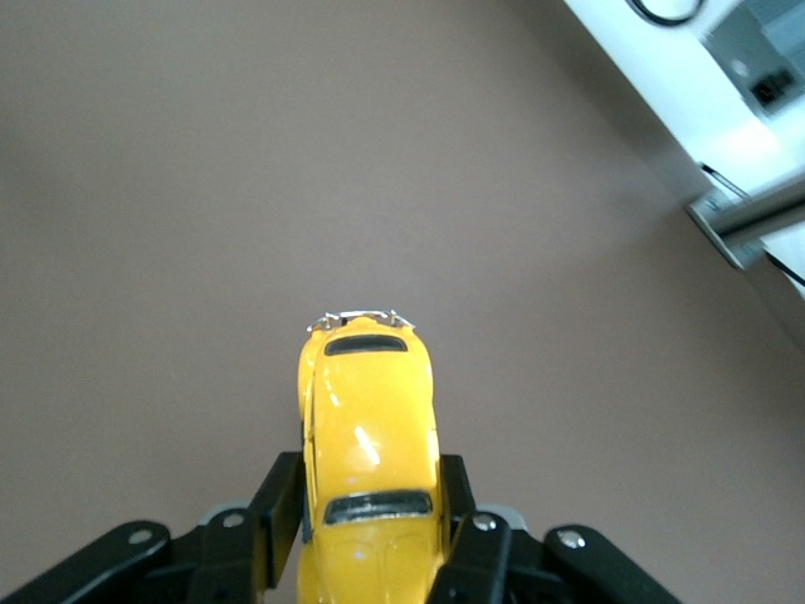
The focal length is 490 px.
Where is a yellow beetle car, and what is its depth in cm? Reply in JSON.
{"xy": [372, 522], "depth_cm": 13.3}
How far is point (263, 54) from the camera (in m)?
0.494
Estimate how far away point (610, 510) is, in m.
0.452
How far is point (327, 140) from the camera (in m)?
0.485
